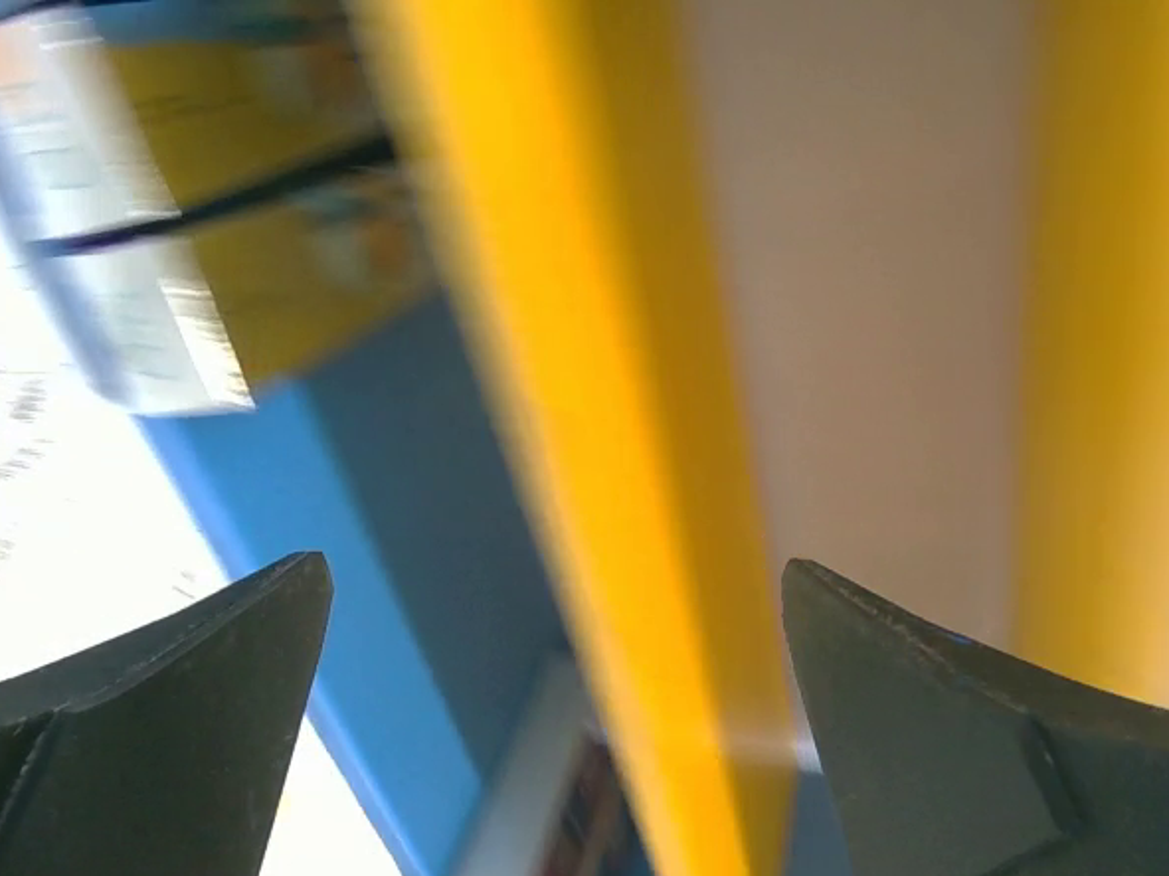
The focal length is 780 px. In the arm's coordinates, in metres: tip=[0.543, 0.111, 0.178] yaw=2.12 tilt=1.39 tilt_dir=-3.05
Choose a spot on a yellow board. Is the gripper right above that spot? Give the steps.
Yellow board: at (546, 107)
Spot straight below the gripper: (11, 589)
Gap right in the picture ≈ 0.018 m
Gap up in the picture ≈ 0.118 m
Picture right, in the arm's axes = (cos(yaw), sin(yaw)) = (cos(2.12), sin(2.12)) = (-0.522, 0.853)
Picture up, in the arm's axes = (-sin(yaw), cos(yaw)) = (-0.853, -0.522)
Move = gap right × picture right + gap up × picture up = 0.018 × (-0.522, 0.853) + 0.118 × (-0.853, -0.522) = (-0.110, -0.046) m
Target = tip + move = (0.543, 0.111) + (-0.110, -0.046) = (0.433, 0.065) m
Length of the move = √((-0.110)² + (-0.046)²) = 0.119 m
Lined up (within 0.02 m)? 0.119 ≥ 0.02, so no
